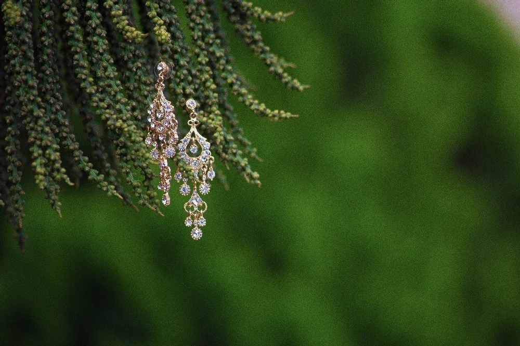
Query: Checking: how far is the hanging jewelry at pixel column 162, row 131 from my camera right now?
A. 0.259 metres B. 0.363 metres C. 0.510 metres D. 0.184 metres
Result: B
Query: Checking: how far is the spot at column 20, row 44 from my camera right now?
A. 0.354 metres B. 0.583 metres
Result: A
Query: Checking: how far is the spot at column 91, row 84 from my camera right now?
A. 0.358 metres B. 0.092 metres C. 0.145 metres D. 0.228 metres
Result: A
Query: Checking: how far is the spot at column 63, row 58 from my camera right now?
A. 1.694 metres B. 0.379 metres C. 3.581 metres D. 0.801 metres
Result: B
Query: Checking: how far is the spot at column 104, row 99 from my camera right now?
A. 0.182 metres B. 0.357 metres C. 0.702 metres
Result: B
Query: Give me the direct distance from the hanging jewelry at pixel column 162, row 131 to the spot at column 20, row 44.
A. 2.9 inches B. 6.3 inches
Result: A
